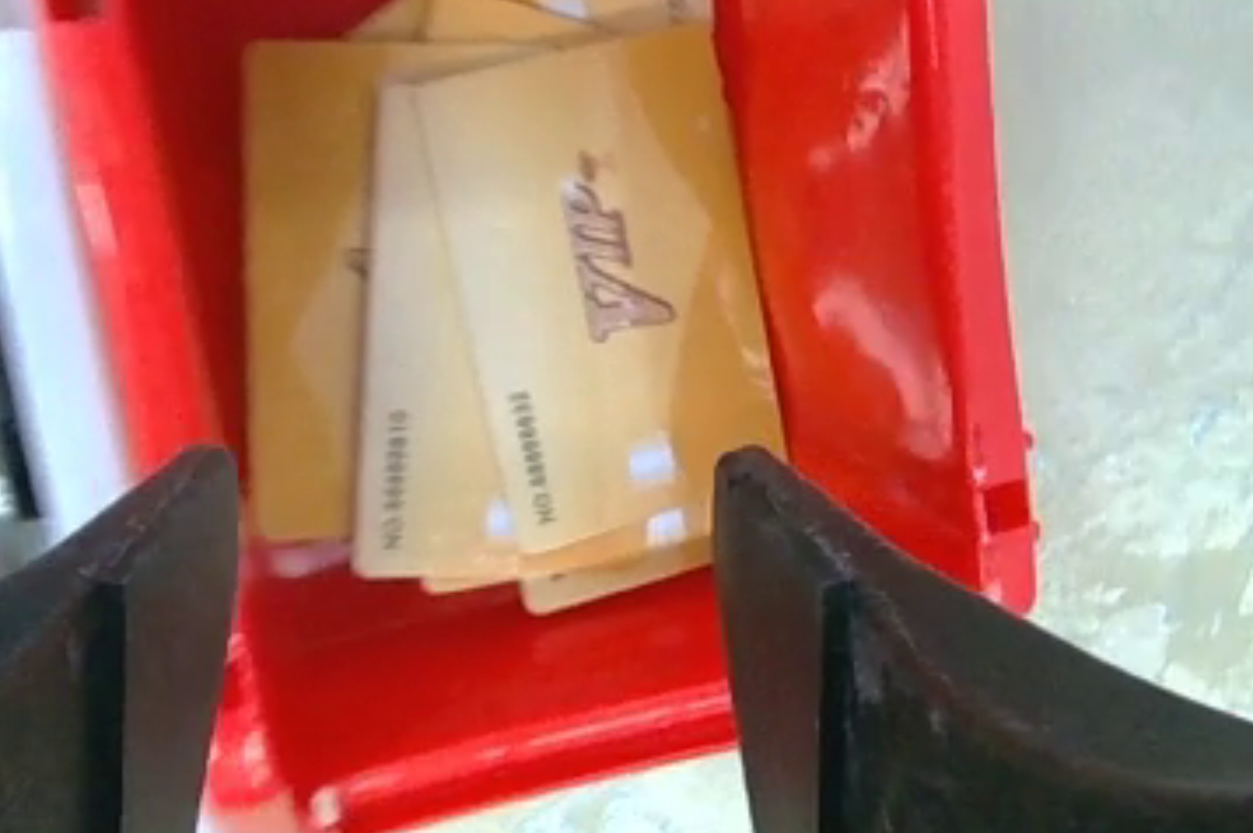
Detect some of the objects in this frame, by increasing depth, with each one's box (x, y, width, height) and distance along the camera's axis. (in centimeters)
1. beige card: [245, 42, 241, 500], 22.7 cm
2. beige card: [413, 24, 371, 529], 24.0 cm
3. beige card: [522, 536, 188, 80], 25.0 cm

